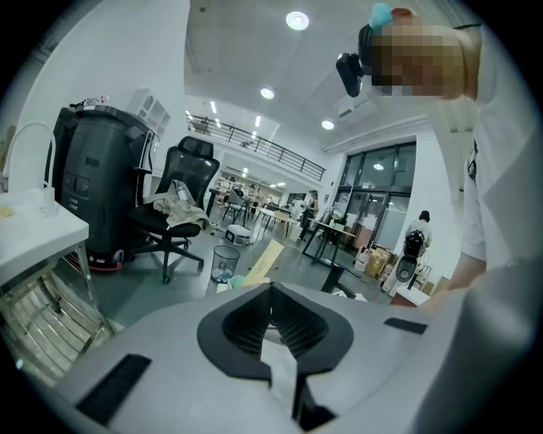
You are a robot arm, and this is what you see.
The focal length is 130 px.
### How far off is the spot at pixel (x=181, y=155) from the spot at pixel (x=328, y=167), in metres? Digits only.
7.29

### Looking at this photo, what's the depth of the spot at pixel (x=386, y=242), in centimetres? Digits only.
330

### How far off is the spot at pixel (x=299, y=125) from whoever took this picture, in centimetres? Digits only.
560

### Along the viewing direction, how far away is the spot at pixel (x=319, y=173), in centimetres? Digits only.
681

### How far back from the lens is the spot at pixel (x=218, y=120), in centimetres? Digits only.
556

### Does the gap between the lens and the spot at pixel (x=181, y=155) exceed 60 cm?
Yes.

